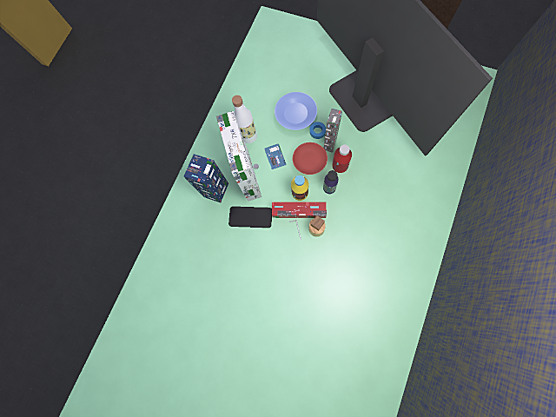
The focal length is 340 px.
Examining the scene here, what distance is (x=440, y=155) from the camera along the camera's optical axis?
3.785 feet

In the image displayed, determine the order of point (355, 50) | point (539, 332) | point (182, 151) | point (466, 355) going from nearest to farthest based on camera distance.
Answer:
point (539, 332), point (466, 355), point (355, 50), point (182, 151)

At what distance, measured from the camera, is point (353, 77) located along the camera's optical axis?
1.242 metres

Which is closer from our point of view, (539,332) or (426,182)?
(539,332)

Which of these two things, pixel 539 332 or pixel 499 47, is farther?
pixel 499 47

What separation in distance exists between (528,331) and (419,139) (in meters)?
0.629

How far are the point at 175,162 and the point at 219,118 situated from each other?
103.9 centimetres

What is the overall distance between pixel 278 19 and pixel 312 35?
0.154 metres

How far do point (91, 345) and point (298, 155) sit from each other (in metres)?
1.399

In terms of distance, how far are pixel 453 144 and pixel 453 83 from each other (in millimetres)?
427

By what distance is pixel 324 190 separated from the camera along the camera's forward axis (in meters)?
1.143

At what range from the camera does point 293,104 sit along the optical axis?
4.062 ft

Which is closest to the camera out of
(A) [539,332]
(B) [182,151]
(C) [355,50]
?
(A) [539,332]

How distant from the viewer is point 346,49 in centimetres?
113.8

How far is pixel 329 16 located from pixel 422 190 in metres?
0.646

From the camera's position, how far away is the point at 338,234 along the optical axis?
111.0 centimetres

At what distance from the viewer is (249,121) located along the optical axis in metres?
1.087

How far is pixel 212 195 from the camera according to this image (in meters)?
1.100

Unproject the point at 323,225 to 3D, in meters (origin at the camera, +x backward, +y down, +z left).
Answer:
(-1.065, 0.053, -0.142)

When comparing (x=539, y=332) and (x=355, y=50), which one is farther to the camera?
(x=355, y=50)

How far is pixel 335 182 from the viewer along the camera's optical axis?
3.458 feet

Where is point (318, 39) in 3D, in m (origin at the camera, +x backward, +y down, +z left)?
(-1.306, -0.644, -0.154)

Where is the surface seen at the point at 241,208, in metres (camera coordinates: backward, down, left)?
(-1.148, -0.001, 0.121)
